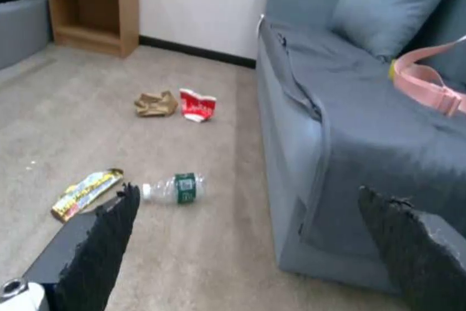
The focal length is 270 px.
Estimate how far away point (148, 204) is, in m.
0.783
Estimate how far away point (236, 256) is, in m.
0.707
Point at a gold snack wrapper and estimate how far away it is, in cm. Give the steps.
Pixel: (81, 194)
Edges: (79, 182), (93, 200)
Span in the image = √((93 − 79)² + (200 − 182)²) = 23 px
Physical span ≈ 6.2 cm
Distance = focal length × physical span / span in the image = 270 × 6.2 / 23 = 72.8 cm
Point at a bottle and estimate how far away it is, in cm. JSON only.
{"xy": [184, 188], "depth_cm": 78.0}
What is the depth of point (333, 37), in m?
1.284
